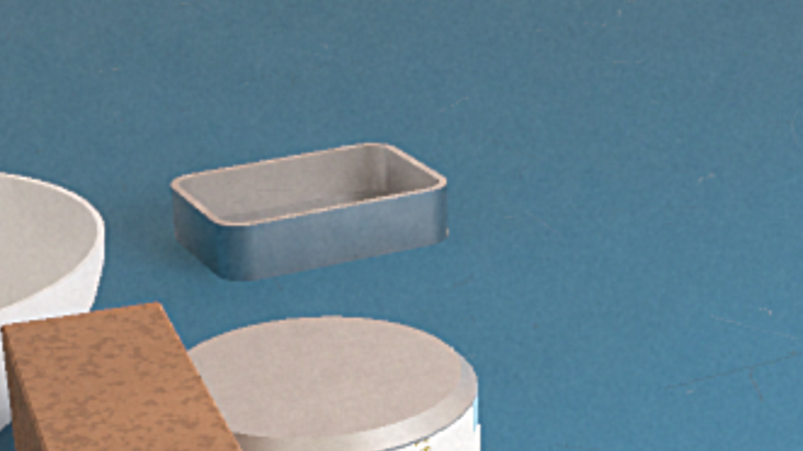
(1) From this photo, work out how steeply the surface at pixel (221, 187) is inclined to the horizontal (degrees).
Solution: 90
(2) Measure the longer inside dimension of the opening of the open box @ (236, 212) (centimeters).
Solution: 8.1
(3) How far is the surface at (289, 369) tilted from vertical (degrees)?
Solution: 90
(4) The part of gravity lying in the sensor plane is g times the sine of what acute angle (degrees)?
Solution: 70
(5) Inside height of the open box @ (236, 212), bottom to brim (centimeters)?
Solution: 1.7
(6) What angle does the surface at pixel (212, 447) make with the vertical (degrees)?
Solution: 90
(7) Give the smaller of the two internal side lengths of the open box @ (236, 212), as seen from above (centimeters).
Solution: 5.6
